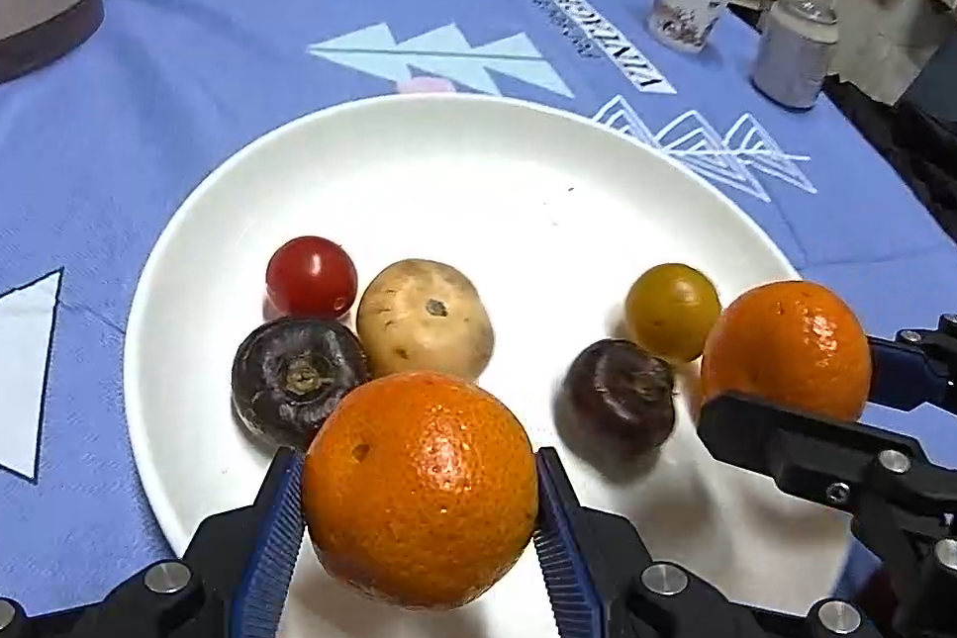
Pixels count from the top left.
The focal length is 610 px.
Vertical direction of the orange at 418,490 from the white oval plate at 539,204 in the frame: down
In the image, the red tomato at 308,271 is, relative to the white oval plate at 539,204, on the left.
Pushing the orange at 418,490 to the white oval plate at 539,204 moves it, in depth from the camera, farther
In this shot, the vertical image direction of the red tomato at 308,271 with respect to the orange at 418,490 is up.
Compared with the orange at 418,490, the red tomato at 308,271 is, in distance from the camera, farther.
